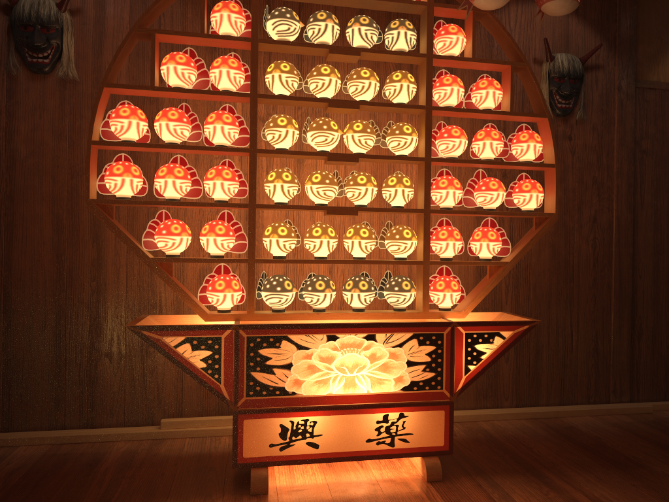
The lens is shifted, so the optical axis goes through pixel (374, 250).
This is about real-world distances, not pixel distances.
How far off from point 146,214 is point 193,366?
1.00 meters

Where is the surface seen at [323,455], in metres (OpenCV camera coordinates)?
(-0.20, 0.80, 2.25)

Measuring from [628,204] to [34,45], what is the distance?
3183 mm

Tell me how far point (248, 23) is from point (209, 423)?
1841mm

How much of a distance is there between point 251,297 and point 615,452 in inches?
70.3

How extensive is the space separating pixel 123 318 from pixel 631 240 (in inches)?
110

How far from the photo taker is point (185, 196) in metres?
2.36

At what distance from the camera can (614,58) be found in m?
3.35

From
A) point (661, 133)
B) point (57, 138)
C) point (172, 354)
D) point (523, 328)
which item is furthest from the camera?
point (661, 133)

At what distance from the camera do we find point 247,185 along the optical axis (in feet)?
7.87

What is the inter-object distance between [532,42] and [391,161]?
1360mm

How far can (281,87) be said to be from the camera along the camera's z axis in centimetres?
234

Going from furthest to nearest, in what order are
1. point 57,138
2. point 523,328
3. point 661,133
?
1. point 661,133
2. point 57,138
3. point 523,328

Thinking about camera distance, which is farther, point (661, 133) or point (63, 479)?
point (661, 133)

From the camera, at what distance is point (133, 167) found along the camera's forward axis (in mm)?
2230

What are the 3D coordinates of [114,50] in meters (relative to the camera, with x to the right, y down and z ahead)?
(-1.25, -0.96, 2.77)

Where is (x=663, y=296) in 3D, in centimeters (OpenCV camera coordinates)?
(172, 27, 343)

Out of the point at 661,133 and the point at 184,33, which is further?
the point at 661,133

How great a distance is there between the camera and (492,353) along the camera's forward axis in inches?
94.3

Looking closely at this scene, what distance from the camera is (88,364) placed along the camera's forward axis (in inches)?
109

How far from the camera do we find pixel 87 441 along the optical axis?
2.65 m

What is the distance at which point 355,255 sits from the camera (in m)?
2.44

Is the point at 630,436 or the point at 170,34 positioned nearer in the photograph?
the point at 170,34
